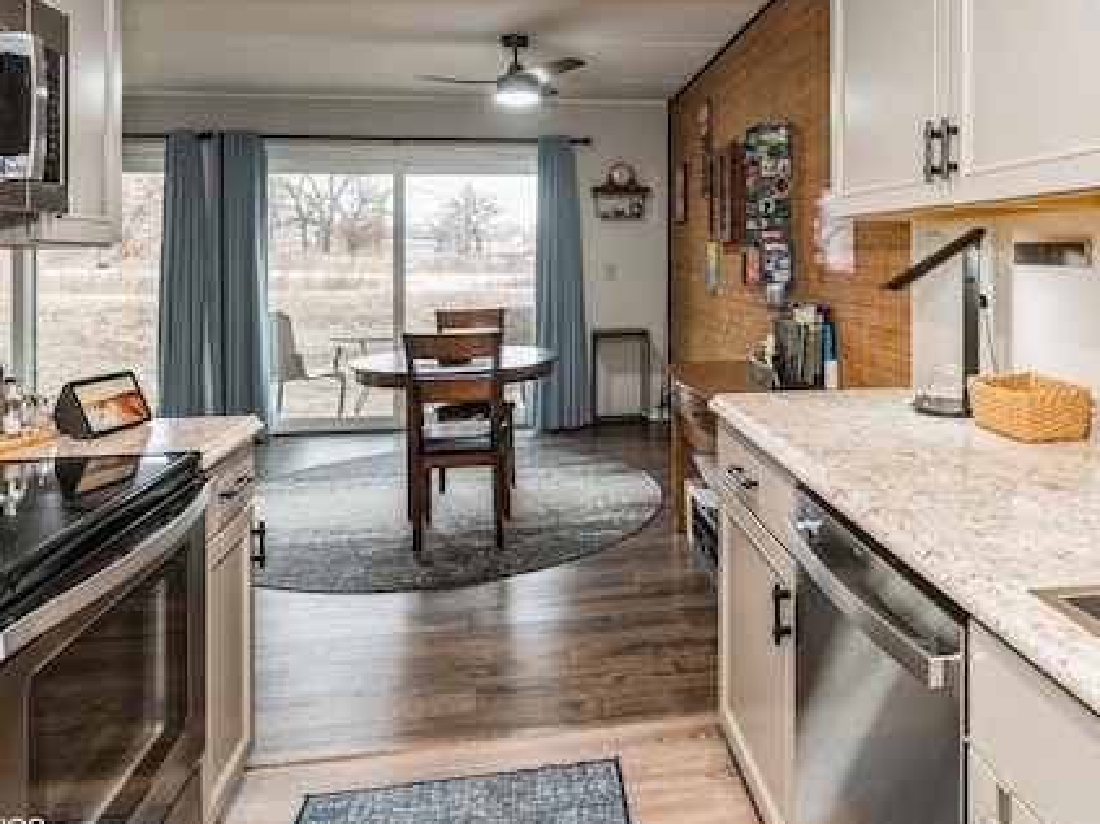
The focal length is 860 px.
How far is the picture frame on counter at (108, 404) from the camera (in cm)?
199.3
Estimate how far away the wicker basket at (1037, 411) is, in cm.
171.2
